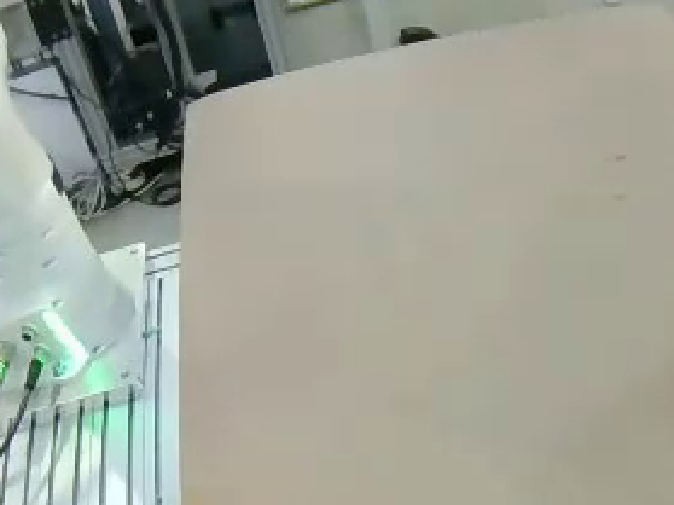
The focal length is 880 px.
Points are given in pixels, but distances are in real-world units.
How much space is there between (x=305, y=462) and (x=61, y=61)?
6.884 feet

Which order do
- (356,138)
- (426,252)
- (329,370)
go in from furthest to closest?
(356,138) → (426,252) → (329,370)

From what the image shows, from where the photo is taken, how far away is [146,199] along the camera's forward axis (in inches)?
103.75

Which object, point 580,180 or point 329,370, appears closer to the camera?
point 329,370

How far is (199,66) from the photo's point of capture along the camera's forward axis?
9.603 ft

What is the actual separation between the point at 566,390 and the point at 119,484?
464 mm

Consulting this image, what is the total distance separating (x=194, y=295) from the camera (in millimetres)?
784

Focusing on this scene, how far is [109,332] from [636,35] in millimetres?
701

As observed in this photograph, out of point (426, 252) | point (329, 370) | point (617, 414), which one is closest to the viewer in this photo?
point (617, 414)

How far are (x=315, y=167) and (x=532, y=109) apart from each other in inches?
9.26

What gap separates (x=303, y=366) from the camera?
2.248 ft

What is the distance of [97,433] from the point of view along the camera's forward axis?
88.7cm

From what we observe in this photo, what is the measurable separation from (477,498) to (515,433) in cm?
5.9

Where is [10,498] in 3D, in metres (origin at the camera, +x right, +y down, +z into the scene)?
(-0.352, 0.242, 0.845)

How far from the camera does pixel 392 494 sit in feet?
1.881

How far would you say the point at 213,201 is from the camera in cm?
89.4

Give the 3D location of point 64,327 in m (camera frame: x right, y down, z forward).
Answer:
(-0.301, 0.073, 0.920)

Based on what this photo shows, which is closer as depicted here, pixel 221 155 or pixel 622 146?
pixel 622 146

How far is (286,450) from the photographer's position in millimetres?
625

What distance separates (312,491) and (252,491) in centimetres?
4.6

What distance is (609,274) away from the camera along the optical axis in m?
0.684

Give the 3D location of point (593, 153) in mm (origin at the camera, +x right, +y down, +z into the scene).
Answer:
(245, -101, 815)
